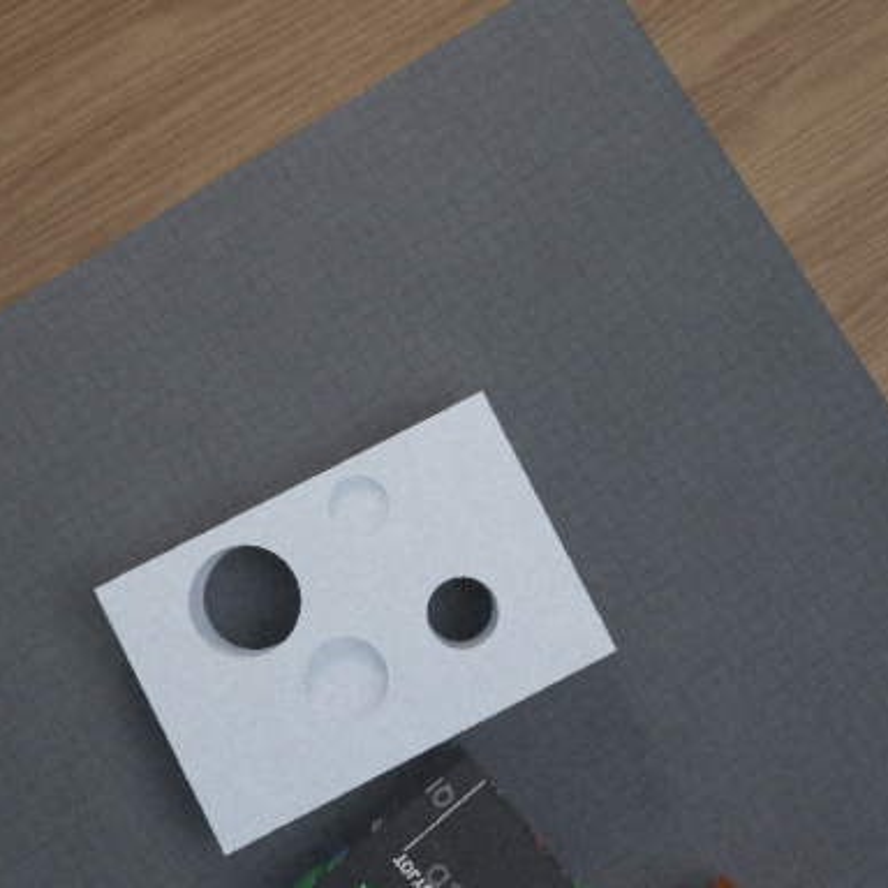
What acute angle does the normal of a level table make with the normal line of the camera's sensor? roughly 5 degrees
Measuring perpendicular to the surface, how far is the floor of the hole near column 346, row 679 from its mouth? roughly 0.2 inches
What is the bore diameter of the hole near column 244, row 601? roughly 1.9 inches
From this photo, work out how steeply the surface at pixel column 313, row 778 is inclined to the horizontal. roughly 0 degrees
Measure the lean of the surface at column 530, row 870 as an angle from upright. roughly 90 degrees
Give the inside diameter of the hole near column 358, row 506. roughly 1.1 inches
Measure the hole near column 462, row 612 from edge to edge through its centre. roughly 1.3 inches
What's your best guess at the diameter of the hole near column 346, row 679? roughly 1.5 inches
